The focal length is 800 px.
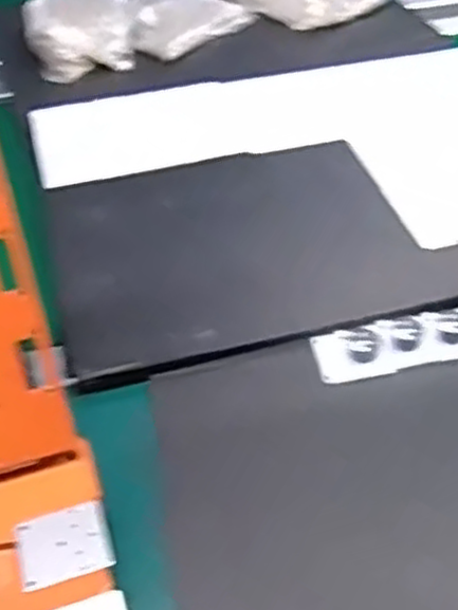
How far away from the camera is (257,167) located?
742 millimetres

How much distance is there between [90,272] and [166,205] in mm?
111

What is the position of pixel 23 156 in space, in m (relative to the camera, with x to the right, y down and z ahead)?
(-0.194, -0.140, 0.758)

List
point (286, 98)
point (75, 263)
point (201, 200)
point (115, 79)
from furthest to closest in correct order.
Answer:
point (115, 79) → point (286, 98) → point (201, 200) → point (75, 263)

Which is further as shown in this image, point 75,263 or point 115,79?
point 115,79

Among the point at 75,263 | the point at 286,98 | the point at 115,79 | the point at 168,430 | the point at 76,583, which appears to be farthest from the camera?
the point at 115,79

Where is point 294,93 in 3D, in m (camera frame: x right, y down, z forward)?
(0.066, -0.211, 0.799)

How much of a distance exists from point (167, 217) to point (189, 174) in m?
0.061

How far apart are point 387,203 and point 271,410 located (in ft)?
0.775

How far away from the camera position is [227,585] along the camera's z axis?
0.471m

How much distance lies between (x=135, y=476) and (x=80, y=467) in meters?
0.045

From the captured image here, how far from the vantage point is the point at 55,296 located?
60.6cm

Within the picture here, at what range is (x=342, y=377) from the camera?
0.562m

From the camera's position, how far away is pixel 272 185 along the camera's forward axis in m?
0.724

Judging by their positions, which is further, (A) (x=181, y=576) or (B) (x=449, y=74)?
(B) (x=449, y=74)

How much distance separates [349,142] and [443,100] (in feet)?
0.358

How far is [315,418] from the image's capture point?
0.549 meters

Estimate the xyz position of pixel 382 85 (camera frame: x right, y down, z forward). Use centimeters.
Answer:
(15.4, -22.0, 79.9)

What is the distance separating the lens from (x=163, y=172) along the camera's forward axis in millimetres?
739

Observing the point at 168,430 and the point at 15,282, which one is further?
the point at 168,430

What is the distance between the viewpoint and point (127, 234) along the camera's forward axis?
0.682m

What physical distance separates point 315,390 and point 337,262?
0.141 m

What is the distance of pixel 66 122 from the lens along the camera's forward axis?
78.6cm
